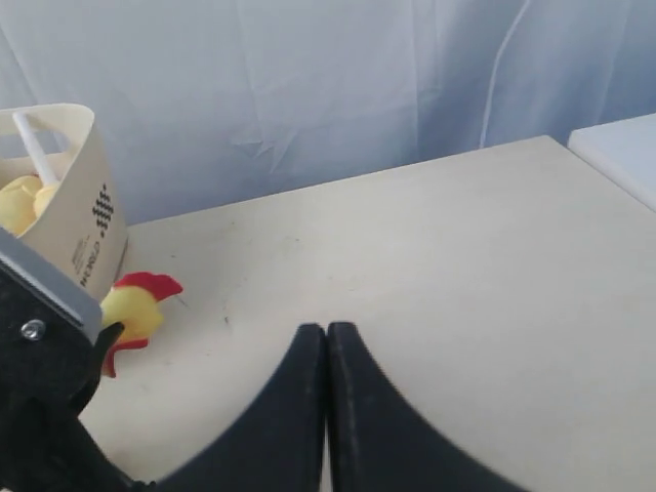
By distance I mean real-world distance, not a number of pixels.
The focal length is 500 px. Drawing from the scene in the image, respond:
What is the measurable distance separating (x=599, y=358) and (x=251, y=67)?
485 millimetres

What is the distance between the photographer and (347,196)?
591 millimetres

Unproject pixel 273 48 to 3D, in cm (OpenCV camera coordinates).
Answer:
(-6.5, -21.5, 62.0)

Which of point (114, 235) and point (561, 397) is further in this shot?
point (114, 235)

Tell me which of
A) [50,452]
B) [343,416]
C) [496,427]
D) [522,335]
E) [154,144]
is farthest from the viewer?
[154,144]

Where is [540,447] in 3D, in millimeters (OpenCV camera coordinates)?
(144, 150, 343)

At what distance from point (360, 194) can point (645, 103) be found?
0.535m

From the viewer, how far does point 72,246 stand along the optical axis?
398 mm

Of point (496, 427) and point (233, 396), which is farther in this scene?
point (233, 396)

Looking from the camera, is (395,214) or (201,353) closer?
(201,353)

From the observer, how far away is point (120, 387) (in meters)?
0.405

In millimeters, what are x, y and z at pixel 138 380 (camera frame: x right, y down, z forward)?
(-150, 125, 409)

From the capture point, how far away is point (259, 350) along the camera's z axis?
424 mm

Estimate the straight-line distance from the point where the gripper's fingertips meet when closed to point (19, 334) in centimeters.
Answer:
12.1

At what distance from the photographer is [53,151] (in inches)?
21.30

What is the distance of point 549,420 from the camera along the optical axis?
0.357 m

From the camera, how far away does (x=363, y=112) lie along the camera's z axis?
0.698m

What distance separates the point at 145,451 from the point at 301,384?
0.328m

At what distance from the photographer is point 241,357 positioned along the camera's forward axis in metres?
0.419

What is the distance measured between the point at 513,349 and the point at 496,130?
46.2cm

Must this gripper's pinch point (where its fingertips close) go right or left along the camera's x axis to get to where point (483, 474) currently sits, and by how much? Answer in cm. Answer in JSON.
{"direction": "right", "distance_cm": 1.9}

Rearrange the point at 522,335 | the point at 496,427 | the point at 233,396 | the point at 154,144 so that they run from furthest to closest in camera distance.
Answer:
1. the point at 154,144
2. the point at 522,335
3. the point at 233,396
4. the point at 496,427

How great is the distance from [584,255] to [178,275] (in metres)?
0.393

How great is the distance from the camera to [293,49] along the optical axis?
0.626 meters

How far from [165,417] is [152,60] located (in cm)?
40.9

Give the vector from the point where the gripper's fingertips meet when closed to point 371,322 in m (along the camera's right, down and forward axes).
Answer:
(0.040, 0.053, 0.317)

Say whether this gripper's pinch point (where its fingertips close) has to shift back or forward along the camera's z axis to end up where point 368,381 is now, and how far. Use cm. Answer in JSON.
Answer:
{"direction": "back", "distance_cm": 3.2}
